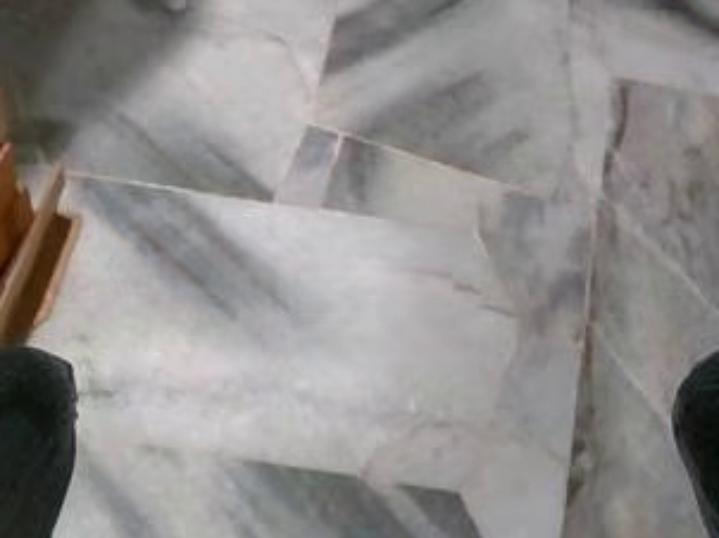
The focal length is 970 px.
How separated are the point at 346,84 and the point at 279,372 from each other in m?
0.422

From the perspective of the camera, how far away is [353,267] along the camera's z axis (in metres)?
1.027

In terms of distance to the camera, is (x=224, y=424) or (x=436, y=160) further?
(x=436, y=160)

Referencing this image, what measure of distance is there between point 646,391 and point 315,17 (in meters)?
0.629

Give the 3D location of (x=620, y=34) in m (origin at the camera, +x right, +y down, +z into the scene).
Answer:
(0.341, -0.306, 1.327)

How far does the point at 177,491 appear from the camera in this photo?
84.4cm

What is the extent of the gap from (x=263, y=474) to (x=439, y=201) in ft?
1.281

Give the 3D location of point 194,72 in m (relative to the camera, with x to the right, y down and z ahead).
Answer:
(-0.199, -0.233, 1.177)

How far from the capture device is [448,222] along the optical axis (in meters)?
1.083

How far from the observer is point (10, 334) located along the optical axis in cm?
91.0

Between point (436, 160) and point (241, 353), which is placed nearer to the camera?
point (241, 353)

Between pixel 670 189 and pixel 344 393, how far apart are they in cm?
48.7

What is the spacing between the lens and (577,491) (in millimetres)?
904

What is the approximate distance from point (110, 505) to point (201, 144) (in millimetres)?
446

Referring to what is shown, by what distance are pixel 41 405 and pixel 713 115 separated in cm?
126.6

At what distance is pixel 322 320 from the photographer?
38.56 inches

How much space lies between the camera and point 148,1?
1248mm

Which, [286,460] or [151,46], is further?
[151,46]

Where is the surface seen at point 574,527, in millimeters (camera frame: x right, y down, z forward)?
(194, 234, 882)

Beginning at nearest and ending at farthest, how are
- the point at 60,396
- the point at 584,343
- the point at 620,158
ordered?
1. the point at 60,396
2. the point at 584,343
3. the point at 620,158

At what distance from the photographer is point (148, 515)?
32.59 inches

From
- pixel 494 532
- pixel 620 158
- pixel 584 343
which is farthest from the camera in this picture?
pixel 620 158

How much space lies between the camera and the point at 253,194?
1.071 metres
